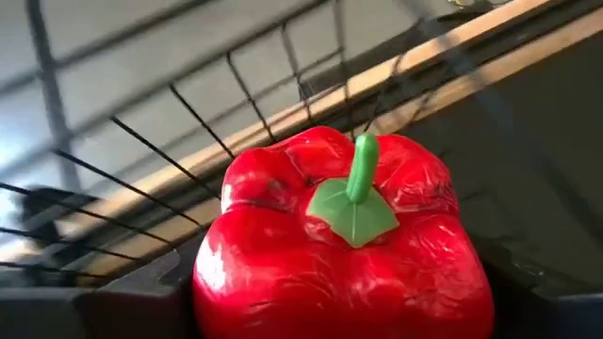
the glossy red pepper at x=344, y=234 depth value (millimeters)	71
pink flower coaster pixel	No pink flower coaster visible
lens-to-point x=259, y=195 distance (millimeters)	77
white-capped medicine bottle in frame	False
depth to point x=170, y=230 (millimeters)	250
